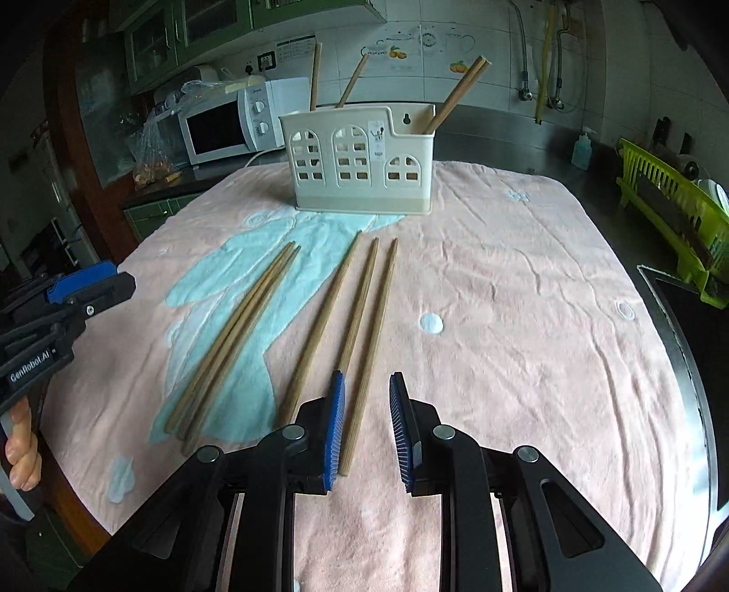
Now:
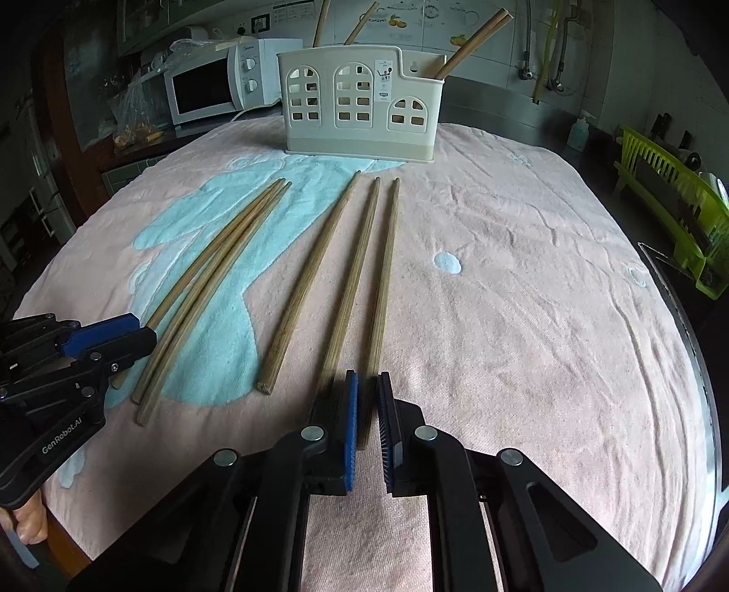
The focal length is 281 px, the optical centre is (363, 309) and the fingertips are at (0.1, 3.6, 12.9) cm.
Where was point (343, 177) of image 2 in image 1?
[346, 238]
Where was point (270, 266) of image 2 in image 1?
[284, 331]
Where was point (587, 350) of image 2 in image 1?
[554, 395]
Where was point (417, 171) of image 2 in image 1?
[413, 227]
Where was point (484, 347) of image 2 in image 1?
[453, 398]
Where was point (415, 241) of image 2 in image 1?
[404, 304]
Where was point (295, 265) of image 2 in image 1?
[304, 330]
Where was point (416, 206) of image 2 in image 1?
[408, 268]
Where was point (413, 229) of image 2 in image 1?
[404, 292]
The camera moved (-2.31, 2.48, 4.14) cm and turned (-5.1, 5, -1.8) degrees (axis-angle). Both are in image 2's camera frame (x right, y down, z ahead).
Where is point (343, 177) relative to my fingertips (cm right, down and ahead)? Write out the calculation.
In image 1: (346, 238)
Lens distortion: too large to triangulate
Depth by eye ≈ 26.6 cm
Right of the camera ≈ -2.0 cm
Down from the camera ≈ -13.6 cm
From the fingertips = (right, down, depth) - fingertips = (-2.0, -13.6, 26.6) - (0.1, 3.6, 12.9) = (-2.1, -17.2, 13.7) cm
Between the fingers? no
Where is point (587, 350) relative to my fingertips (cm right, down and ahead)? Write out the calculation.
In image 1: (554, 395)
Lens distortion: too large to triangulate
Depth by eye ≈ 13.9 cm
Right of the camera ≈ 14.6 cm
Down from the camera ≈ 2.6 cm
From the fingertips = (right, down, depth) - fingertips = (14.6, 2.6, 13.9) - (0.1, 3.6, 12.9) = (14.5, -1.0, 1.0) cm
Between the fingers? no
